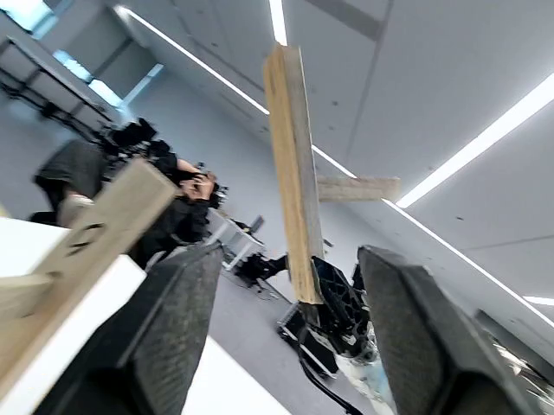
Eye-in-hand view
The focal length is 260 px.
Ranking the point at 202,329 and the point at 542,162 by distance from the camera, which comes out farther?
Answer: the point at 542,162
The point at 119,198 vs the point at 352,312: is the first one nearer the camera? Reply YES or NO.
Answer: YES
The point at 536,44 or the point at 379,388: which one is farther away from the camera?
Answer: the point at 536,44
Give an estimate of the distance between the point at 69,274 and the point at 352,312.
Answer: 24.2cm
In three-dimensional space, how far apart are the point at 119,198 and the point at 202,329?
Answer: 16.6cm
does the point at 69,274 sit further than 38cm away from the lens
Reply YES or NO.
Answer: NO
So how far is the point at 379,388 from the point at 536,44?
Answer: 203.4cm
